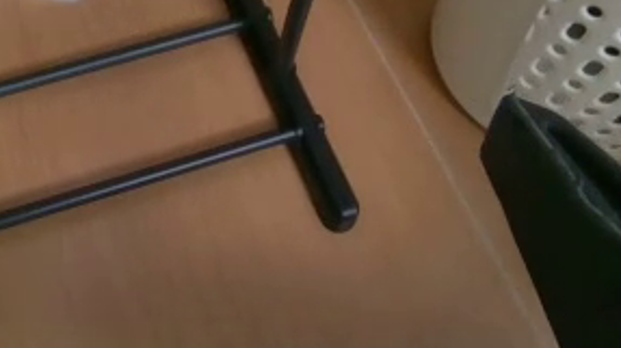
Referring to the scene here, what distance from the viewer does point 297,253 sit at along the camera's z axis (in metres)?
0.802

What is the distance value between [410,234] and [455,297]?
3.23 inches

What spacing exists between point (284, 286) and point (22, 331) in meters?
0.284

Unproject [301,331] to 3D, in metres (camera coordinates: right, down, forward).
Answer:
(-0.011, 0.166, 0.767)

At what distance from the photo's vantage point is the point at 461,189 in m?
0.872

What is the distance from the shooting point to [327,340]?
2.522 feet

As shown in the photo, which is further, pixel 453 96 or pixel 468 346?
pixel 453 96

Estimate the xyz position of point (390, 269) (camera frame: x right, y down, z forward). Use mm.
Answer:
(84, 104, 814)

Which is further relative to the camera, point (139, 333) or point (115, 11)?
point (115, 11)

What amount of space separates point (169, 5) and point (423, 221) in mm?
418

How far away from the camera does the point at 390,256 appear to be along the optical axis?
82.0cm

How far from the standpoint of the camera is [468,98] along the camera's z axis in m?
0.883

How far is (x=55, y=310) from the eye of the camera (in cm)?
72.9

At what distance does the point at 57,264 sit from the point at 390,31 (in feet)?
1.696

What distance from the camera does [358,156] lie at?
867 millimetres

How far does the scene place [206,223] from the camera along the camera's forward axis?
799 mm

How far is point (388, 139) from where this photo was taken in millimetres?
884

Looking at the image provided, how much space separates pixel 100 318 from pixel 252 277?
0.556ft

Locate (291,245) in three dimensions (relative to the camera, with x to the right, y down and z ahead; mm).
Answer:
(-23, 79, 805)

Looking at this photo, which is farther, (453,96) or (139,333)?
(453,96)

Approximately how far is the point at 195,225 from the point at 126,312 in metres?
0.124
